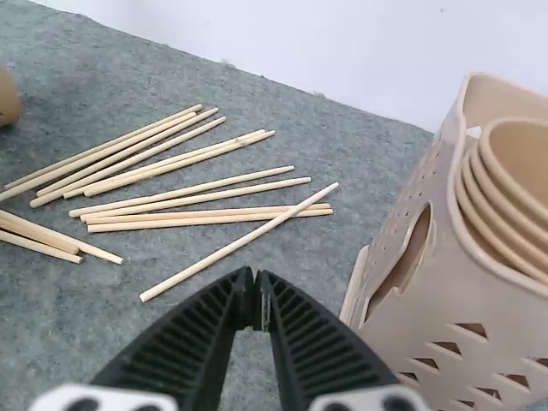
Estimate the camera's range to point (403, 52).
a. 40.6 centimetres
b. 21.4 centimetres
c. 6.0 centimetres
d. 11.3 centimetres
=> a
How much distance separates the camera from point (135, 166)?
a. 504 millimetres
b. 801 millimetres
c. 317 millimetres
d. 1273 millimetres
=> c
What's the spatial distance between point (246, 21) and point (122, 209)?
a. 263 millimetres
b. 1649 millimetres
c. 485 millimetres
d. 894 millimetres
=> a
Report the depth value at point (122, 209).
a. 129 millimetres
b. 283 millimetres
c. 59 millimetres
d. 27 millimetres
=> b
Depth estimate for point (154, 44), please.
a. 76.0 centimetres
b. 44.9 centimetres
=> b
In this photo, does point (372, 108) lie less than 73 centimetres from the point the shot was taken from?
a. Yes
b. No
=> a
